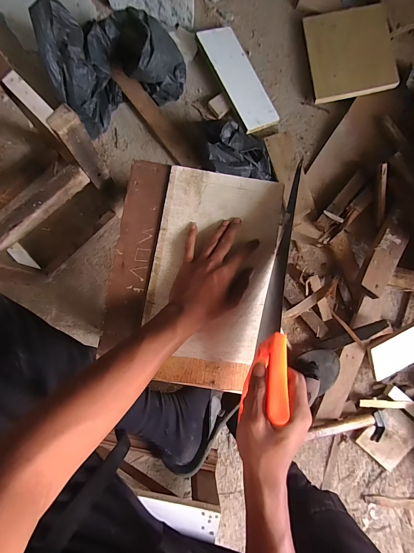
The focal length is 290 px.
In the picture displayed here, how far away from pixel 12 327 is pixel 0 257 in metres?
0.25

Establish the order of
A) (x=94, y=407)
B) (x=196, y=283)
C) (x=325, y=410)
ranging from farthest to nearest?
(x=325, y=410) → (x=196, y=283) → (x=94, y=407)

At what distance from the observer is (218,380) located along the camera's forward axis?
0.45 metres

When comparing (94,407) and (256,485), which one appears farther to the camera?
(256,485)

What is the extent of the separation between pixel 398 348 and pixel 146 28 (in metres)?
0.89

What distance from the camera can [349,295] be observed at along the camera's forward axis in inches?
27.52

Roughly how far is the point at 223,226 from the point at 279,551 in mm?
391

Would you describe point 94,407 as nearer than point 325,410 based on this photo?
Yes

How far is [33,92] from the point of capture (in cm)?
44.7

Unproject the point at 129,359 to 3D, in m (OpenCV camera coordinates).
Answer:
(-0.086, 0.091, 0.317)

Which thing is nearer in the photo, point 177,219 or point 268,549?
point 268,549

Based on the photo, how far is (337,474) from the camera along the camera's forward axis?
0.71 meters

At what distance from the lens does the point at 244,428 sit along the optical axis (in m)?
0.31

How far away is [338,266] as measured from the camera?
710mm

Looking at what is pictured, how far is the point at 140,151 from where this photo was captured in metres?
0.70

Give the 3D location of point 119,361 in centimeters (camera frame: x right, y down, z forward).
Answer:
(-9.4, 9.1, 31.0)

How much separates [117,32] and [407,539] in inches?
52.97

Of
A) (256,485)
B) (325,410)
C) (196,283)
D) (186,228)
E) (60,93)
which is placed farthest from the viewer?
(325,410)

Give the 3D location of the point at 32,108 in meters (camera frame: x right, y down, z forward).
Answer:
(-0.261, -0.249, 0.436)

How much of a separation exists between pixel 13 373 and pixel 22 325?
0.07 metres

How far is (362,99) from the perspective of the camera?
29.53 inches

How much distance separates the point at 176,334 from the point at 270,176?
1.627 ft

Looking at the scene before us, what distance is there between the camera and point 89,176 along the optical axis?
450 millimetres
